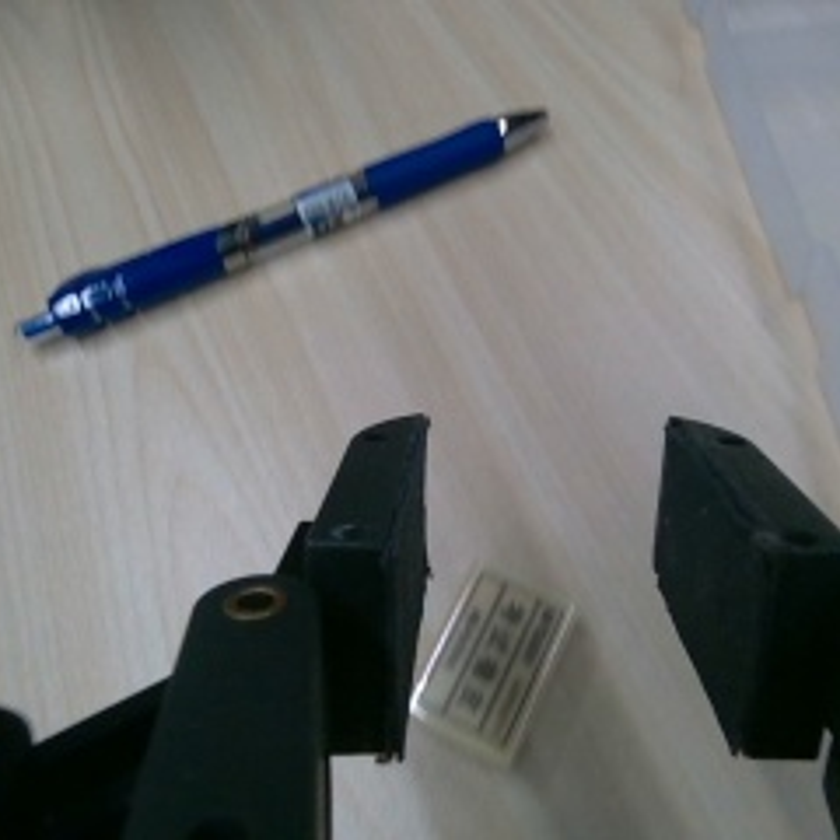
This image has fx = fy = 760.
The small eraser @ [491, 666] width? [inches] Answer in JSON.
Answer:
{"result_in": 0.8}
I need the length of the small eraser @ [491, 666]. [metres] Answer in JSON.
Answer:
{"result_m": 0.030}
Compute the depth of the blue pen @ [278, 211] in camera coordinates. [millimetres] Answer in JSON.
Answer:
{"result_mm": 197}
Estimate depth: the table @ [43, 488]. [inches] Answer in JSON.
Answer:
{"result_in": 6.9}
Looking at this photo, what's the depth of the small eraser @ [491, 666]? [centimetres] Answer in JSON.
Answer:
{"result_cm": 14.1}
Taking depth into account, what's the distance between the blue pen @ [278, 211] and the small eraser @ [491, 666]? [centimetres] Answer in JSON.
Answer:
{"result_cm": 12.6}
